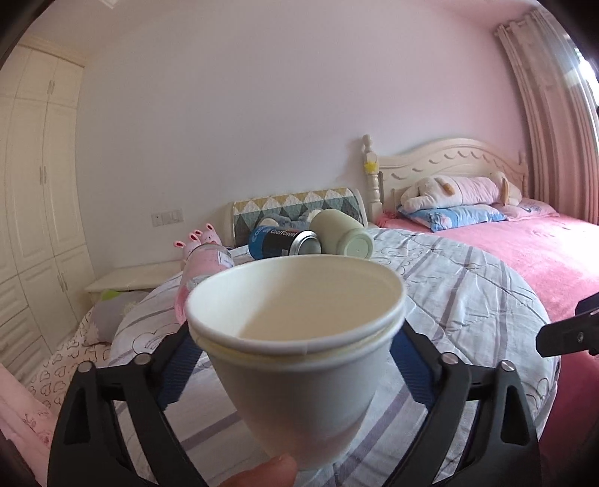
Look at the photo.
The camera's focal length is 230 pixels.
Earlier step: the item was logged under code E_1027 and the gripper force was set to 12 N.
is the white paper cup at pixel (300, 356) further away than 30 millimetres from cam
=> yes
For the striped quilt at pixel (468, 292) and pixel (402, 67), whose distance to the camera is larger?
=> pixel (402, 67)
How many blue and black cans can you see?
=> There is one blue and black can.
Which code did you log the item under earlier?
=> E_1027
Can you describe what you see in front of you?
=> I see a bedroom with a white cup held up between dark gripper jaws, other items on a cloth-covered surface behind it, a bed with pink bedding, and cream wardrobes on the left.
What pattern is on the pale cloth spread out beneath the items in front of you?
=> Stripes
